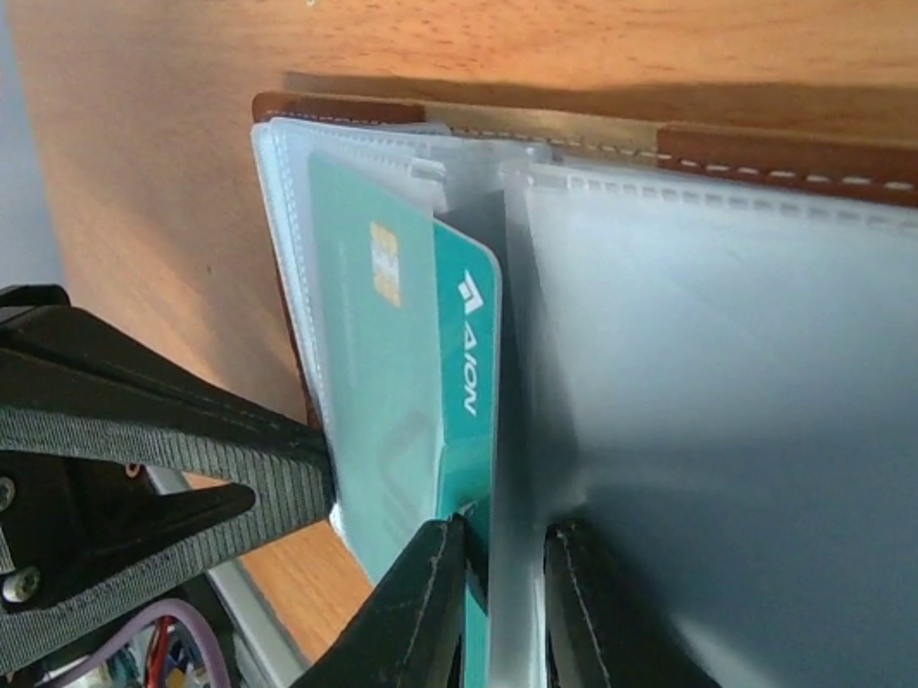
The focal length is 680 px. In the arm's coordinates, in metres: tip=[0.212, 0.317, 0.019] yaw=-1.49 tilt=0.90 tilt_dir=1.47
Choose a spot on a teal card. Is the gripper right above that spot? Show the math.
Teal card: pixel (411, 290)
Going straight down, the gripper lands at: (523, 546)
Error right in the picture ≈ -0.016 m
Error up in the picture ≈ 0.035 m
Picture right, in the arm's axes = (cos(yaw), sin(yaw)) = (cos(-1.49), sin(-1.49)) = (0.081, -0.997)
Picture up, in the arm's axes = (-sin(yaw), cos(yaw)) = (0.997, 0.081)
Move = error right × picture right + error up × picture up = -0.016 × (0.081, -0.997) + 0.035 × (0.997, 0.081) = (0.034, 0.019) m
New position = tip + move = (0.212, 0.317) + (0.034, 0.019) = (0.246, 0.336) m
Length of the move = √(0.034² + 0.019²) = 0.039 m
Lined up (within 0.02 m)? 0.039 ≥ 0.02, so no
